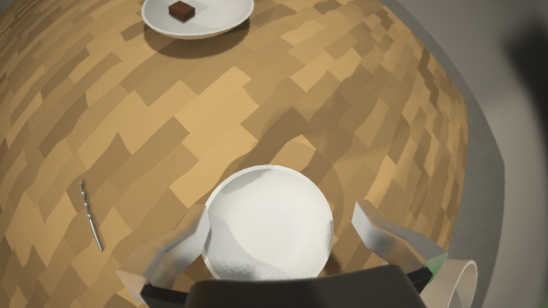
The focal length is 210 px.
### How far is the surface at [232, 100] away from the bowl at [267, 226]?
[A] 19 centimetres [B] 31 centimetres [C] 7 centimetres [D] 11 centimetres
[D] 11 centimetres

### I'm wondering how far the surface at [293, 113] is from the block at [182, 10].
[A] 43 centimetres [B] 27 centimetres [C] 17 centimetres
[C] 17 centimetres

### What's the range from the camera to the block at [182, 10]?
[A] 17 centimetres [B] 8 centimetres [C] 4 centimetres
[A] 17 centimetres

### For this image, is the bowl at [267, 226] less than 28 centimetres away from the camera?
[A] No [B] Yes
[B] Yes

### Give the depth of the surface at [328, 135] relative to the camera.
[A] 44 centimetres [B] 13 centimetres [C] 20 centimetres [D] 30 centimetres
[C] 20 centimetres

